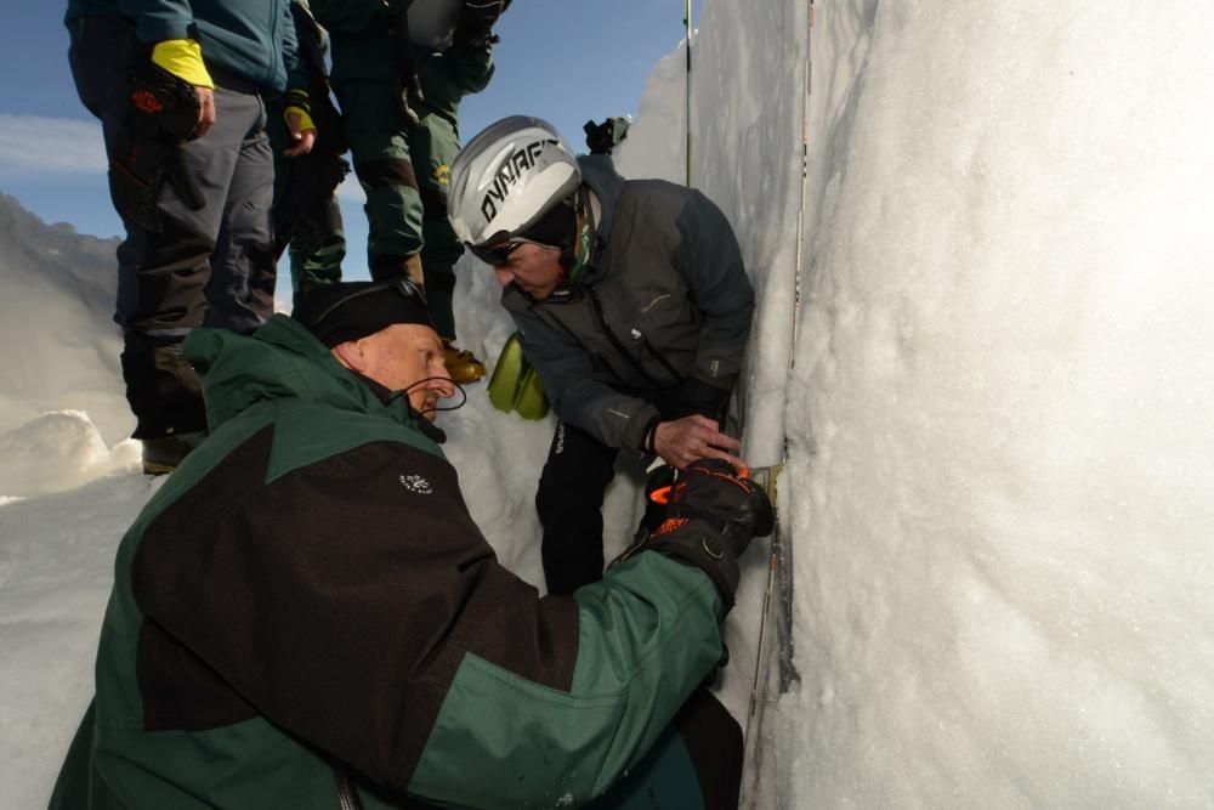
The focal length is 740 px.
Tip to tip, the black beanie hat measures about 0.7 feet.
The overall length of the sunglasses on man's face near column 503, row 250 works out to 0.6 feet.
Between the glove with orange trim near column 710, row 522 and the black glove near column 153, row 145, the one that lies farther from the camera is the black glove.
